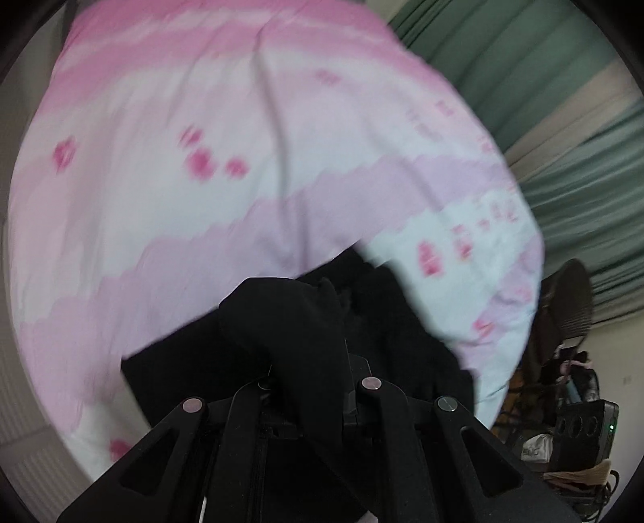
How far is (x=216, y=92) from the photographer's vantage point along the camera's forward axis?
0.300 meters

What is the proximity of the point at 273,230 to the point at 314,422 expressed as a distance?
0.833 feet

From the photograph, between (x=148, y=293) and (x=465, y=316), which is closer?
(x=148, y=293)

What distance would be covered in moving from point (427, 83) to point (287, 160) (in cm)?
87.4

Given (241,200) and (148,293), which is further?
(241,200)

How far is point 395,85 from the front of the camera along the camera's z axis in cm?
55.0

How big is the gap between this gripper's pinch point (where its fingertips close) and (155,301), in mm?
183

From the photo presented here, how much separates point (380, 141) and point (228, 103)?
0.283m

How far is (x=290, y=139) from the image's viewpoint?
1.081 feet

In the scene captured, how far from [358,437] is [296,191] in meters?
0.306

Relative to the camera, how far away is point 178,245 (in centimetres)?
23.4

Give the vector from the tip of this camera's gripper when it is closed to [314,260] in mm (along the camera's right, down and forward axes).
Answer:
(-5, -51, 185)

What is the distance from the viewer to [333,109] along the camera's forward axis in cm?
37.9

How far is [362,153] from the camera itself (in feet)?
1.273

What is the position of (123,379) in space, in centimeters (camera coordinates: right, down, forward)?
(-19.6, 10.7, 17.4)

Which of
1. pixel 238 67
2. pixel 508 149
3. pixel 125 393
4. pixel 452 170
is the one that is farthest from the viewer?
pixel 508 149

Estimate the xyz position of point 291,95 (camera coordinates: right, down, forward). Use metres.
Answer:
(-0.048, -0.306, 0.347)

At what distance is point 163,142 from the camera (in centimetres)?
24.0

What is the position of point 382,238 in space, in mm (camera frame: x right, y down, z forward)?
(97, -52, 367)

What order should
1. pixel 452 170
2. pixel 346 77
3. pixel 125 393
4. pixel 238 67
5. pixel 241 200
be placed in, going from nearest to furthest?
pixel 125 393 → pixel 241 200 → pixel 238 67 → pixel 346 77 → pixel 452 170

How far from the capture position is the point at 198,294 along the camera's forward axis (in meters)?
0.235

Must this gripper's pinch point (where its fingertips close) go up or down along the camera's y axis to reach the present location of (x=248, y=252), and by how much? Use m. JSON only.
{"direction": "up", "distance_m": 0.059}

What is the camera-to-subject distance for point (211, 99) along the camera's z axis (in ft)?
0.957

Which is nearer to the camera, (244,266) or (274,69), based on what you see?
(244,266)

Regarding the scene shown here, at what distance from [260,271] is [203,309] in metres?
0.078

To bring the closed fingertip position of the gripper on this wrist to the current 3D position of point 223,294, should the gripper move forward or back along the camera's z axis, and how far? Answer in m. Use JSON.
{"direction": "forward", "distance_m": 0.116}

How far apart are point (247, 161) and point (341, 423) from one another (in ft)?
1.037
